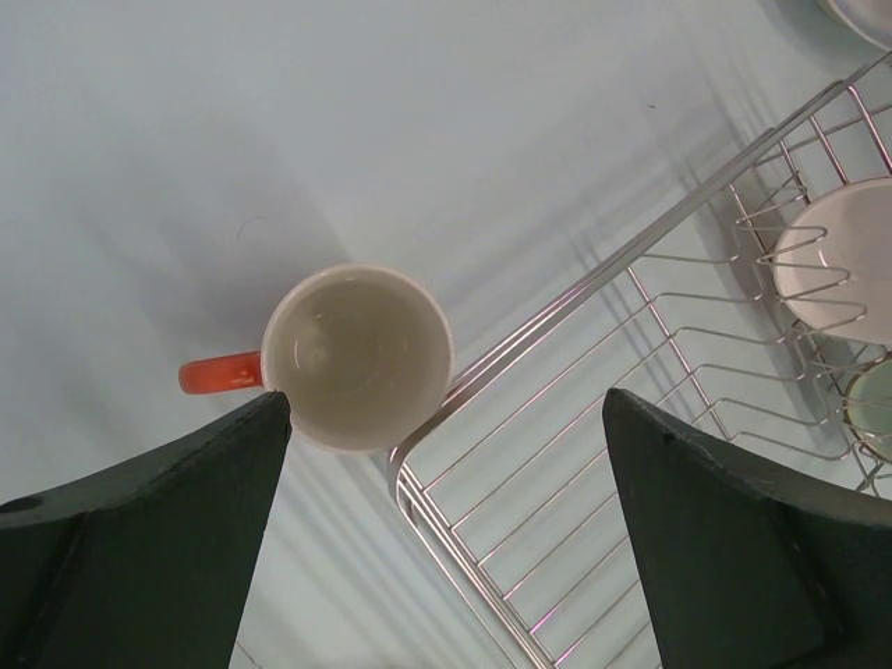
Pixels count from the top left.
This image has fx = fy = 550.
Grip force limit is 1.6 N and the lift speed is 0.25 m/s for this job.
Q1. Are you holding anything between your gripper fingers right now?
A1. No, nothing is held.

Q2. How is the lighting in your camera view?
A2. The lighting is soft and fairly dim, with faint shadows on the pale surface.

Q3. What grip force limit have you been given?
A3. 1.6 N

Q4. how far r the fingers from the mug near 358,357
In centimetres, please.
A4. 18.1

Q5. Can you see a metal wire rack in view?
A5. Yes, a metal wire rack is on the right side of the view.

